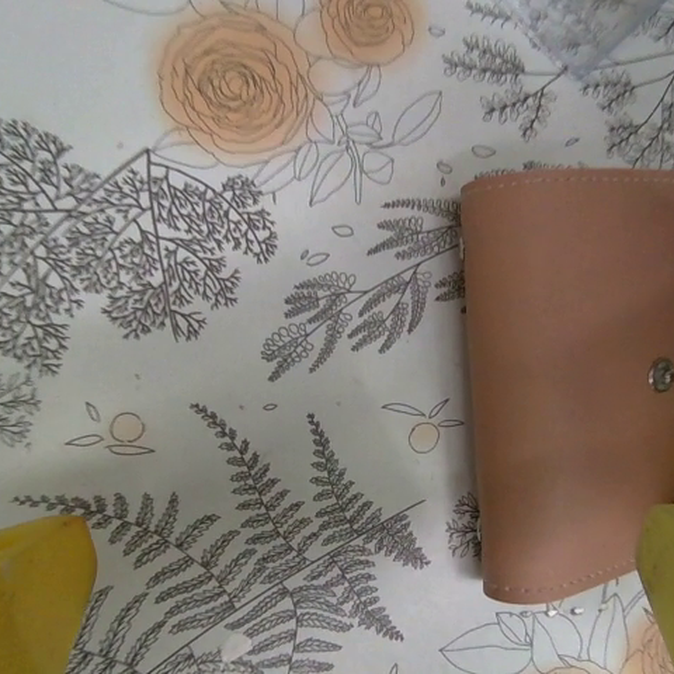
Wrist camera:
Input: In gripper-forward terms, how far away is the wallet at (600, 270) from the tips in mm? Return JSON.
Output: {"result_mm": 58}
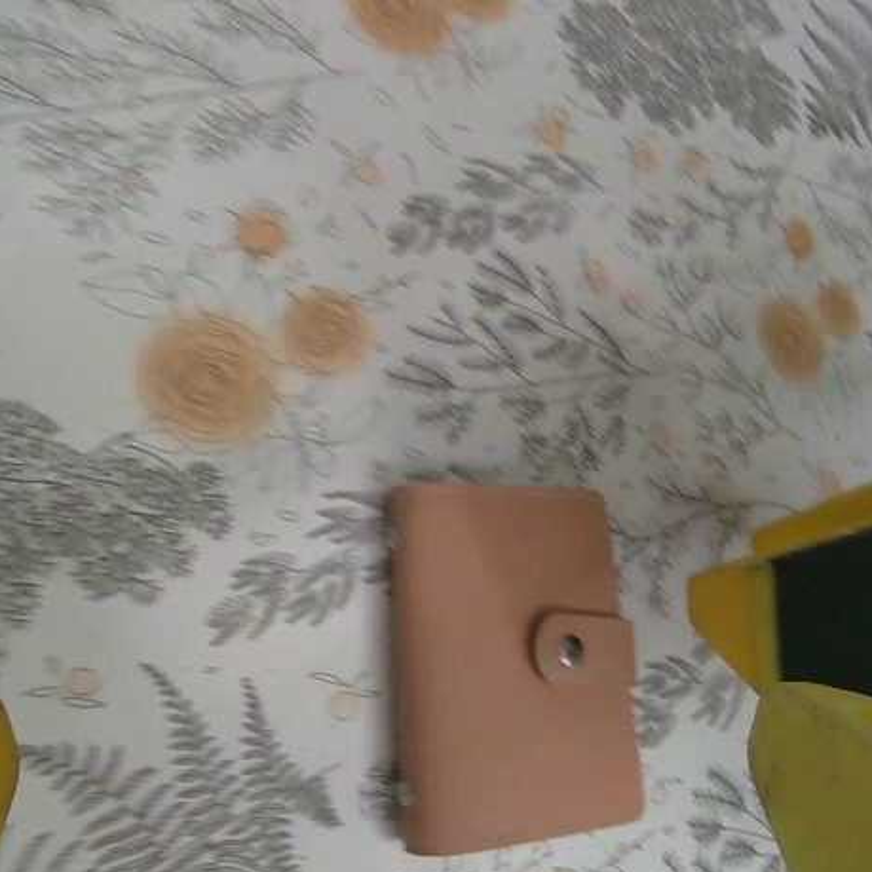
Input: In gripper-forward terms, how far away is the tan card holder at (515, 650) from the tips in mm? Return JSON.
Output: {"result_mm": 105}
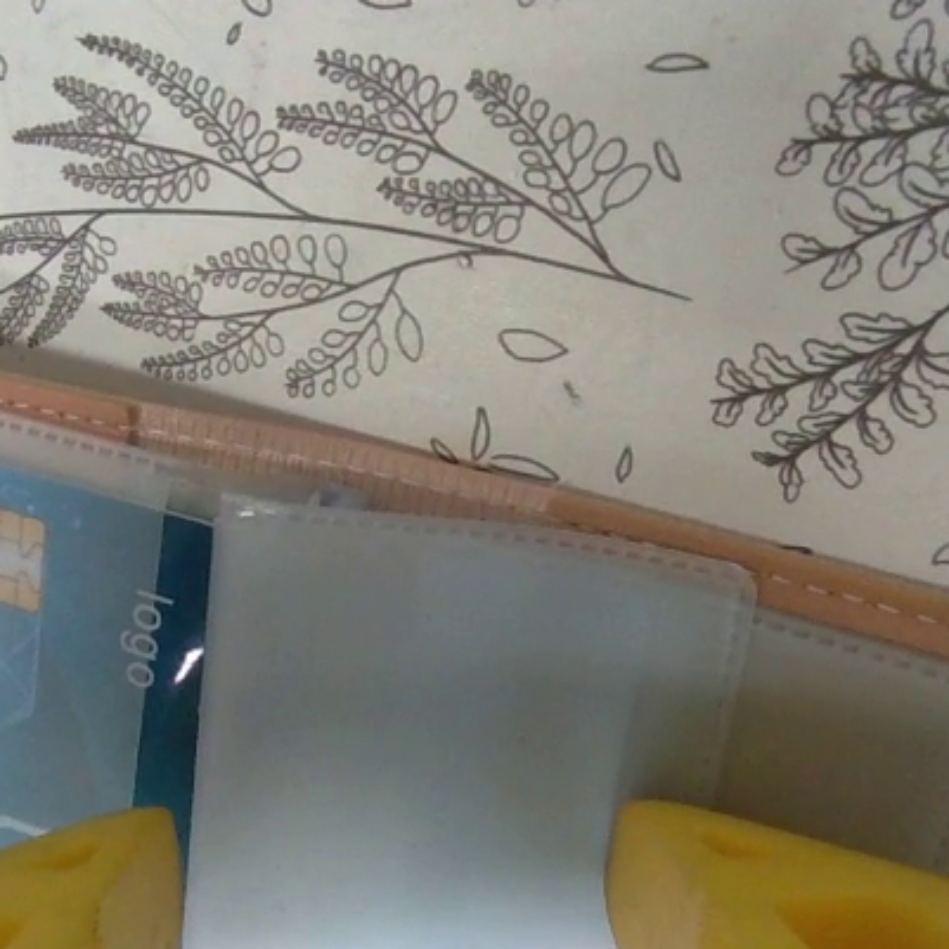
Input: In gripper-forward terms, how far away is the blue credit card from the tips in mm? Return JSON.
Output: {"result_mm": 18}
